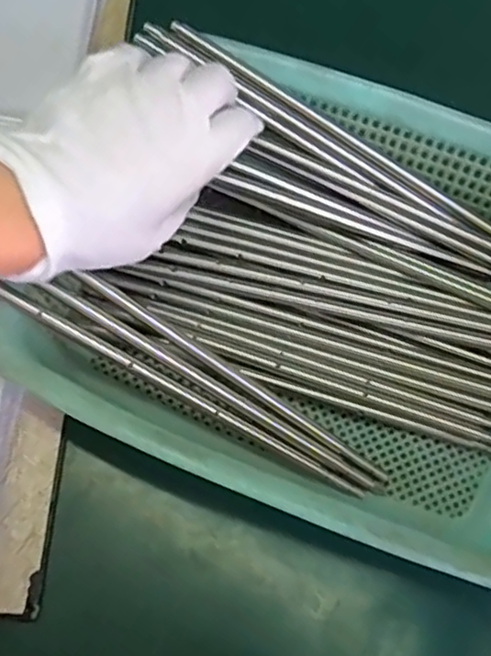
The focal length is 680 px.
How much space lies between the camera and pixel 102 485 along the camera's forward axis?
1.186 ft

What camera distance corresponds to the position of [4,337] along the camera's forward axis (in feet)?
1.03

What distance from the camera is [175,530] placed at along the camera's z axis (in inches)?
13.85

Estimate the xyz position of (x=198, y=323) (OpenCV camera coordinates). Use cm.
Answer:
(-2.5, -0.2, 37.0)

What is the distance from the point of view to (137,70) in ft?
1.04

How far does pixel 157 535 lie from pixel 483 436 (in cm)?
17.5

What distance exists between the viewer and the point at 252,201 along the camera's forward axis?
1.268 ft

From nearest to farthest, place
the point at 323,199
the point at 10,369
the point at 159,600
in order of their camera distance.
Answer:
the point at 10,369 → the point at 159,600 → the point at 323,199

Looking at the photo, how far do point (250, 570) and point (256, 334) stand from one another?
0.12 meters

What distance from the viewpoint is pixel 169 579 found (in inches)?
13.61

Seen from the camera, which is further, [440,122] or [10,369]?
[440,122]

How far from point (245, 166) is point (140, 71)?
82mm

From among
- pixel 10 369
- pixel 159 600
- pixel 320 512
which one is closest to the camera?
pixel 320 512

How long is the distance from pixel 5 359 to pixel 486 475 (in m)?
0.25

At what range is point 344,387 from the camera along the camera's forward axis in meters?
0.36

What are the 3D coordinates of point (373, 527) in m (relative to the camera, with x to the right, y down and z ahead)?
(0.054, 0.084, 0.279)

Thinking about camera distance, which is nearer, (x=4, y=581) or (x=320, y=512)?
(x=320, y=512)

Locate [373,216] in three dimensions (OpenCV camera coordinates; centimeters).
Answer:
(7.5, -6.4, 39.1)

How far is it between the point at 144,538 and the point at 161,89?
223mm

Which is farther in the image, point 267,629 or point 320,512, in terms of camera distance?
point 267,629

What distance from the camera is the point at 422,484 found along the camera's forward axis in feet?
1.15

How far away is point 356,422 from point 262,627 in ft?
0.38

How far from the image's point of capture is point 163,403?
14.73 inches
